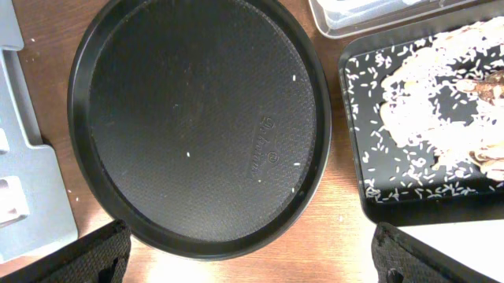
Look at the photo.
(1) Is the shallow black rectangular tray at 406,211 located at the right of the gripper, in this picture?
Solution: Yes
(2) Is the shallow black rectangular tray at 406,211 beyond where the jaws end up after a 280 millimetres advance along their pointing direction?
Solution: No
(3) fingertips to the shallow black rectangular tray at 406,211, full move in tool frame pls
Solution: Right: 164 millimetres / down: 106 millimetres / forward: 141 millimetres
